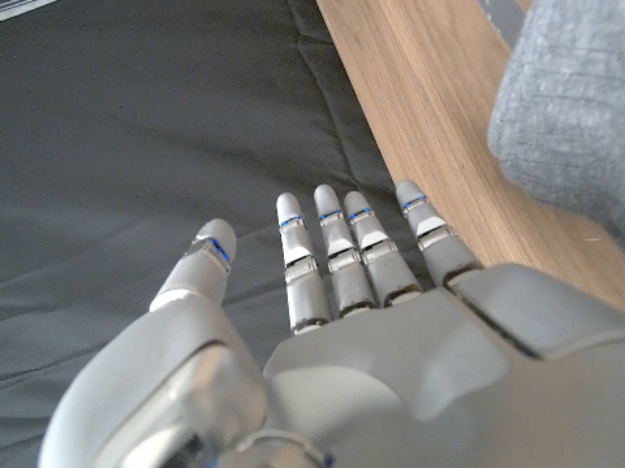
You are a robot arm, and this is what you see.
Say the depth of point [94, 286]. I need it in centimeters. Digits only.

48

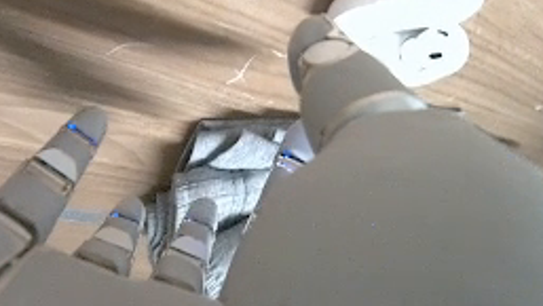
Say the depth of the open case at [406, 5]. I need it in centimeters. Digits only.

20

